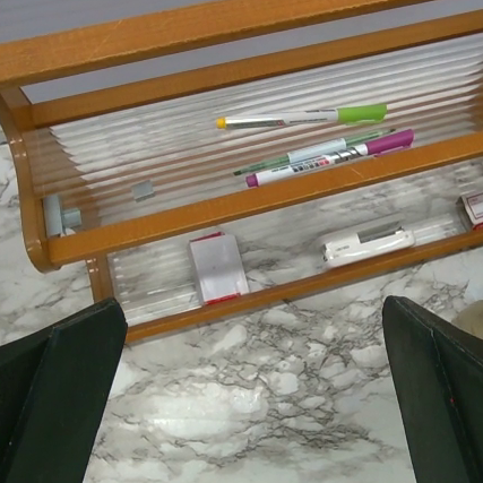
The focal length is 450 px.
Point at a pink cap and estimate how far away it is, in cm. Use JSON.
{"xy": [402, 138], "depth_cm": 36.0}
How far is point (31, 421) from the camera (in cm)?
9.1
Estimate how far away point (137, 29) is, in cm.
22.2
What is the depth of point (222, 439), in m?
0.429
